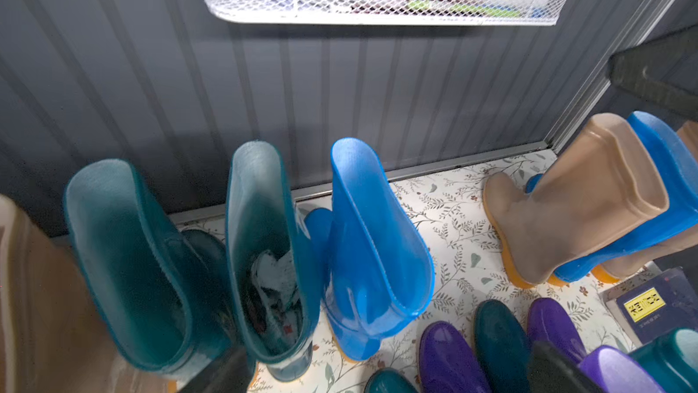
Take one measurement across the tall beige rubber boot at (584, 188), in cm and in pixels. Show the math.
Physical size ~ 26.0 cm
Edge pixels: (500, 238), (647, 152)
Apparent size = sqrt((647 - 500)**2 + (238 - 152)**2) = 170 px
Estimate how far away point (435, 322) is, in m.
0.43
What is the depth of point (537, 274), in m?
0.49
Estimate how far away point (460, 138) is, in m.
0.69
